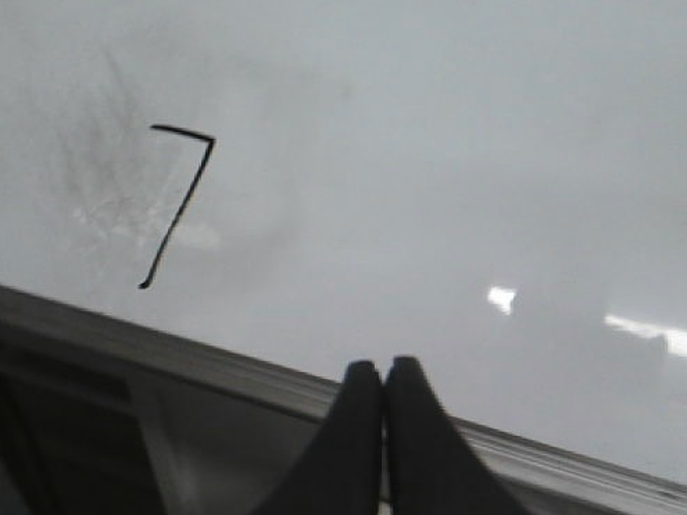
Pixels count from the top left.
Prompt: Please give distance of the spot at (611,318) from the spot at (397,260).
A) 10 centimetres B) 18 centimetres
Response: A

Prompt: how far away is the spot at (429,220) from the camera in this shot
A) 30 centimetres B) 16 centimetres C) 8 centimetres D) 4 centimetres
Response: A

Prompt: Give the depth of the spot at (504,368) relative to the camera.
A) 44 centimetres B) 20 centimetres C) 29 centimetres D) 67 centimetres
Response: C

